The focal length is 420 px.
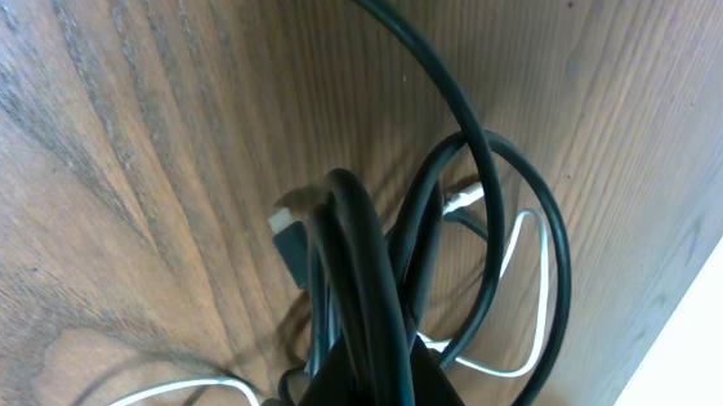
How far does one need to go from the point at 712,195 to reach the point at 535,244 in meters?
0.253

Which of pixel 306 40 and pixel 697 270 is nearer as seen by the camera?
pixel 306 40

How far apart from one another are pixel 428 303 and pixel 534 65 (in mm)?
137

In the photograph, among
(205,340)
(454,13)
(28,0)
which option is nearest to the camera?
(28,0)

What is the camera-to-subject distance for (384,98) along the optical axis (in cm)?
14.6

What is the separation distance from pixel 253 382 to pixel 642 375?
77.5 centimetres

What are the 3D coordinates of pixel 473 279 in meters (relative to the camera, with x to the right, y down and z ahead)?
(0.067, 0.045, 0.245)

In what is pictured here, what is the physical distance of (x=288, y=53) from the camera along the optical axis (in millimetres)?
122

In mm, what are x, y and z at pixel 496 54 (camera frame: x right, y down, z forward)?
(52, -57, 159)

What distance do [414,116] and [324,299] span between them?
0.075m

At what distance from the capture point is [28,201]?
0.112m

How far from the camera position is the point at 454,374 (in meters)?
0.311

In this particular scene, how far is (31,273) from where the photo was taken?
0.402ft

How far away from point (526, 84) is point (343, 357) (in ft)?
0.478

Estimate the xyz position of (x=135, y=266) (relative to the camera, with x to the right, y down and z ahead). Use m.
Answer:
(-0.073, 0.020, 0.137)

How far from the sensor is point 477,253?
0.232 m

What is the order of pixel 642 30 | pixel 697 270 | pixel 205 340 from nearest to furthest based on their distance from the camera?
pixel 205 340, pixel 642 30, pixel 697 270

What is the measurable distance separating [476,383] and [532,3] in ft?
0.989

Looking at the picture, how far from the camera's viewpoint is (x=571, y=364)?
46.6 cm

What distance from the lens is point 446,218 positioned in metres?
0.195

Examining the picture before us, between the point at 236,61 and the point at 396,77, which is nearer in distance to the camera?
the point at 236,61

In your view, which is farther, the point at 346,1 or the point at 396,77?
the point at 396,77

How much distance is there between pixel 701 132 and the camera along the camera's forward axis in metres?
0.287
